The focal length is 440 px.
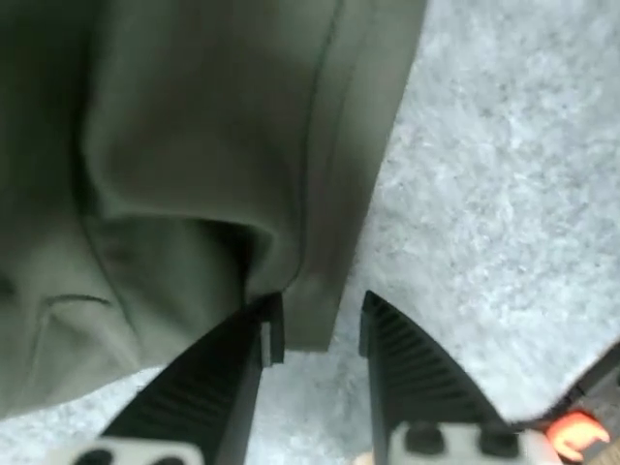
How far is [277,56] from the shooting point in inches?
3.79

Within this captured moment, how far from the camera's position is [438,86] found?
0.346 feet

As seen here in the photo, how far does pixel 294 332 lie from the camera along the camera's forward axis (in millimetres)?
133

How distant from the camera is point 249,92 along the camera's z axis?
0.327 feet

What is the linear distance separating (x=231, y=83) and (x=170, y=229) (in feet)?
0.127

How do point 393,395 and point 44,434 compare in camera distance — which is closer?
point 393,395

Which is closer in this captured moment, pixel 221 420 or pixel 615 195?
pixel 221 420

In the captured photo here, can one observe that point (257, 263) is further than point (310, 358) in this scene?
No

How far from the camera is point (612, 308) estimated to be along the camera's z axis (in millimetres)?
147

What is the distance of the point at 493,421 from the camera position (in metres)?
0.081

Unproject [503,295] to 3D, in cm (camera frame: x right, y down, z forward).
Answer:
(6.2, 2.0, 14.0)

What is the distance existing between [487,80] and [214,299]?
0.090 metres

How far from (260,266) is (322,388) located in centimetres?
6.1

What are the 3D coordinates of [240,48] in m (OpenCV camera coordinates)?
(-0.014, -0.040, 0.094)

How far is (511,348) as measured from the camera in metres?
0.152

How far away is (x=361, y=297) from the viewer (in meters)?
0.135

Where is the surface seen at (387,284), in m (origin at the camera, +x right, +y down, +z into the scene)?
(0.025, 0.016, 0.135)

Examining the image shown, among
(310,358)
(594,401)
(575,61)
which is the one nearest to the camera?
(575,61)

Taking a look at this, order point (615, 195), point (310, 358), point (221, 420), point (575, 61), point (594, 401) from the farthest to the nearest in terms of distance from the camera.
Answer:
point (594, 401) > point (310, 358) > point (615, 195) > point (575, 61) > point (221, 420)

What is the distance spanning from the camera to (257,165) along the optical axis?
0.105 m

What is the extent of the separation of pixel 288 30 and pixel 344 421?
0.135 m

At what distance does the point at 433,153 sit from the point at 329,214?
0.102 ft

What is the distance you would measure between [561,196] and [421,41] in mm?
61
